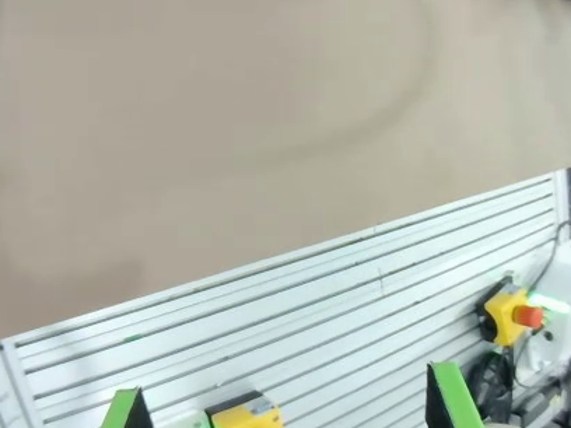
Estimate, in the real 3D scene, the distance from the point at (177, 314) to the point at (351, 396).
Roughly 29.7 cm in a straight line.
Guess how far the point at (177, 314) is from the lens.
55.0 cm.
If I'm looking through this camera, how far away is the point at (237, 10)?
The point at (237, 10) sits about 41.4 cm away.
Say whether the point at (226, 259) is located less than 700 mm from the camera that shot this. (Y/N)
Y
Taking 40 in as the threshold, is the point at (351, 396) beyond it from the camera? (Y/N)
N
